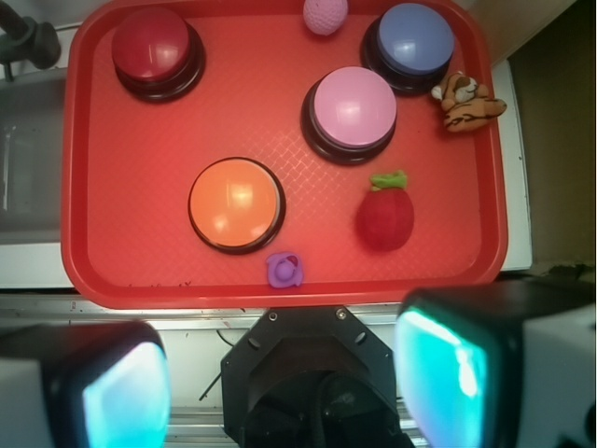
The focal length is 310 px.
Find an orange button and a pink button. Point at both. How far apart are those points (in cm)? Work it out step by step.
Orange button: at (236, 203), depth ≈ 25.6 cm
Pink button: at (353, 109), depth ≈ 26.2 cm
Gap across the image ≈ 12.8 cm
Depth gap = 26.2 − 25.6 = 0.6 cm
Distance = √(gap across the image² + depth gap²) = √(12.8² + 0.6²) = 12.8 cm
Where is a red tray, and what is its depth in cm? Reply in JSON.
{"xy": [131, 242], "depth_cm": 28.8}
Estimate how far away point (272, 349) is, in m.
0.268
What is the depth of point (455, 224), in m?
0.294
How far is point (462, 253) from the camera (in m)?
0.293
